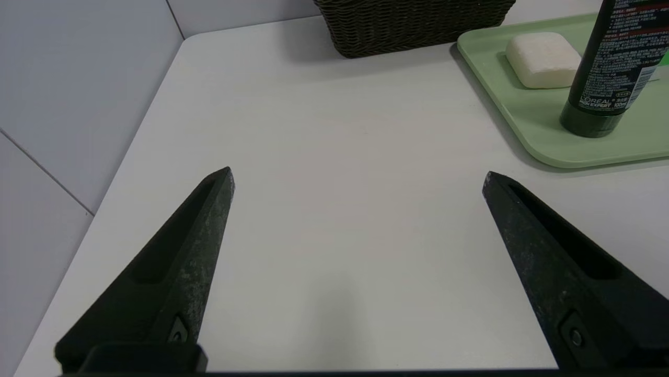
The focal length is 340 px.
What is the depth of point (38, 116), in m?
0.288
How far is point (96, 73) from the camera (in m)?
0.366
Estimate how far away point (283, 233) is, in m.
0.292
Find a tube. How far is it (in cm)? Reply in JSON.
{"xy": [628, 43], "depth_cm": 26.4}
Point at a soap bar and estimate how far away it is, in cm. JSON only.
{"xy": [544, 59], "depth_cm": 36.9}
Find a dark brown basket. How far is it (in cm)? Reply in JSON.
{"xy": [377, 26], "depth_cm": 43.5}
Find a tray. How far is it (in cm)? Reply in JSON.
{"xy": [530, 106], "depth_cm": 36.0}
